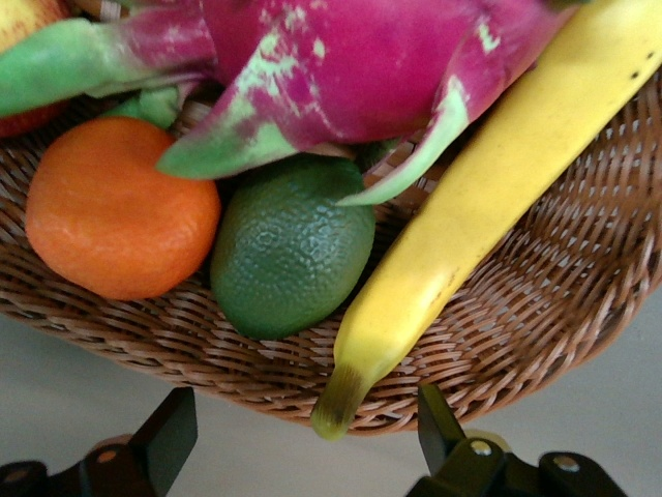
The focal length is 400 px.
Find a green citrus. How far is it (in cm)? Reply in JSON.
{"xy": [291, 242], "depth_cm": 14.9}
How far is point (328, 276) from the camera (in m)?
0.158
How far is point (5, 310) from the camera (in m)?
0.172
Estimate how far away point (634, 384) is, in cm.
24.4
